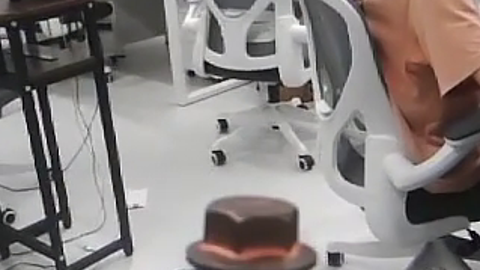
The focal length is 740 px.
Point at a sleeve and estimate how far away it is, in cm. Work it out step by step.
Pixel: (459, 42)
Endpoints: (419, 39), (476, 5)
Size in the image = √((476 - 419)² + (39 - 5)²) = 66 px
True size ≈ 11.9 cm
Depth = focal length · true size / size in the image = 740 · 11.9 / 66 = 133.4 cm
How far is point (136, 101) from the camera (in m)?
3.901
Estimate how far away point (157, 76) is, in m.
4.300
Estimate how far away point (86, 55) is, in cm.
220.9
